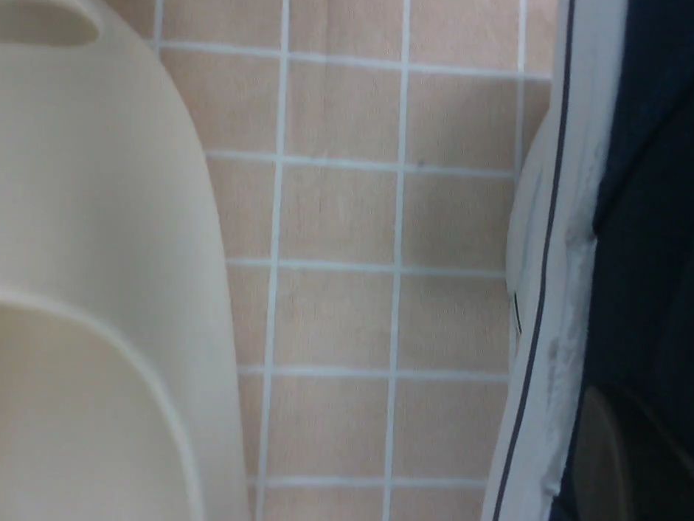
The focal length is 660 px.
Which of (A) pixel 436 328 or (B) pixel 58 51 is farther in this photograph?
(A) pixel 436 328

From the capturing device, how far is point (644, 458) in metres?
0.090

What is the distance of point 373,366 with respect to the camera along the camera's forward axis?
0.264 metres

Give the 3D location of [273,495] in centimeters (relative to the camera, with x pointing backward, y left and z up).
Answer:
(-25.7, 2.8, -9.0)

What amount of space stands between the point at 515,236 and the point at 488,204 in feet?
0.058

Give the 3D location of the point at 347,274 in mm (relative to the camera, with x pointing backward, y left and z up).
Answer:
(-267, 0, -5)

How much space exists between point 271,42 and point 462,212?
10.3 centimetres

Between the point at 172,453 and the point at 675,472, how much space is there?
17.5cm

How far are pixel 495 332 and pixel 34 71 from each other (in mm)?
188

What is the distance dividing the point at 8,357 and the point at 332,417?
117mm

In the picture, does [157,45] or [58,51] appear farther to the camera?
[157,45]

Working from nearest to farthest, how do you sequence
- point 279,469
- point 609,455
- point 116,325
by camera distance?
point 609,455 → point 116,325 → point 279,469

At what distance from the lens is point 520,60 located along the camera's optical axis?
27.9cm

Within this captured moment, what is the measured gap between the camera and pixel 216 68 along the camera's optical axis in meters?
0.269

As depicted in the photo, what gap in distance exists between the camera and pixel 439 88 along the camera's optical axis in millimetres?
276

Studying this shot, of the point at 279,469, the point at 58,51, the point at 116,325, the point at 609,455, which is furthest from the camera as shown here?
the point at 279,469

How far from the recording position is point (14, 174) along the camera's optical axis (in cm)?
19.0

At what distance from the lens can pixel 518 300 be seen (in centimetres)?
26.6

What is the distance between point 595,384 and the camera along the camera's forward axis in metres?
0.114

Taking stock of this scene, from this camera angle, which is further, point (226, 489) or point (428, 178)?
point (428, 178)

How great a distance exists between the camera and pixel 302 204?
0.268 metres

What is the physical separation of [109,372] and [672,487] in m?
0.195

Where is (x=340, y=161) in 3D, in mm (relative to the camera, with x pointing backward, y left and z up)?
(-270, 3, 40)
